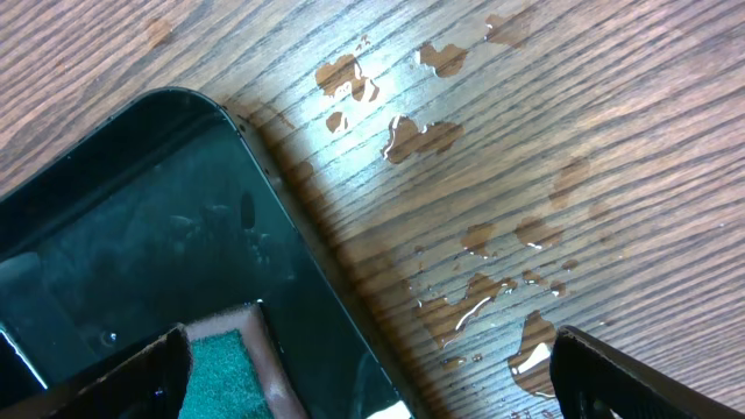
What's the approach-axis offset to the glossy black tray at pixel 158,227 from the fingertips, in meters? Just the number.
0.086
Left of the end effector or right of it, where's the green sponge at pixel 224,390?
left
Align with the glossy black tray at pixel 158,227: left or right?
left
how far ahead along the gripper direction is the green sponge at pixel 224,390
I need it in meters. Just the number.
0.042
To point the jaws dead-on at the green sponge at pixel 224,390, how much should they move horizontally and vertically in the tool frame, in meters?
0.063 left and 0.068 down
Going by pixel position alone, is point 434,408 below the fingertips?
yes
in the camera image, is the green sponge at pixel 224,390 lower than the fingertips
yes
